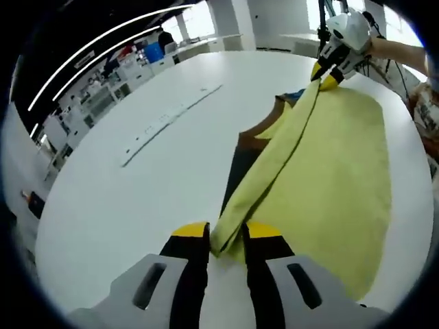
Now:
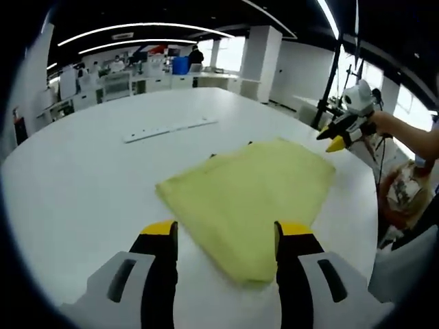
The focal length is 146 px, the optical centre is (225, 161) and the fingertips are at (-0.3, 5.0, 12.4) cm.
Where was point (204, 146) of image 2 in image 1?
[215, 122]
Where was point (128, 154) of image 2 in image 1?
[129, 174]
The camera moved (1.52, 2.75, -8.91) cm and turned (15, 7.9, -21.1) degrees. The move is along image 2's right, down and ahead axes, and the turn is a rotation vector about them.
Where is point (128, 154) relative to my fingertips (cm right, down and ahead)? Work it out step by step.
Same point in image 1: (129, 174)
Lens distortion: large, but it mostly cancels out here
Corrected for the turn = (129, 174) rotated by (-15, -7.9, 21.1) degrees = (89, 171)
Shift in x = 89 - 128 = -39 px
Pixels from centre = 89 - 225 = -136 px
Depth = (focal length × move right - pixels from centre × move ahead) / shift = (146 × 1.52 - (-136) × (-8.91)) / (-39) = (221.92 - 1211.76) / (-39) = -989.84 / (-39) = 25.4 cm
Right of the camera ≈ -20.3 cm
Down from the camera ≈ -1.4 cm
Offset = (right, down, depth) - fingertips = (-20.3, -1.4, 25.4) - (-0.3, 5.0, 12.4) = (-20.0, -6.4, 13.0) cm
Between the fingers? no
